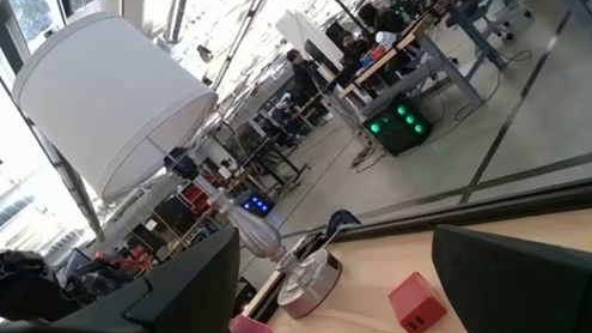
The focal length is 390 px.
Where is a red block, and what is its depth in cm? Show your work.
Location: (419, 309)
Endpoints: (399, 286), (432, 325)
Apparent size = √((432 - 399)² + (325 - 286)²) = 51 px
True size ≈ 5.5 cm
Distance = focal length × true size / apparent size = 390 × 5.5 / 51 = 42.1 cm
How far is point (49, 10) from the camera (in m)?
2.488
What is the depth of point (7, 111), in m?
3.539
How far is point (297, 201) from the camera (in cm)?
513.6
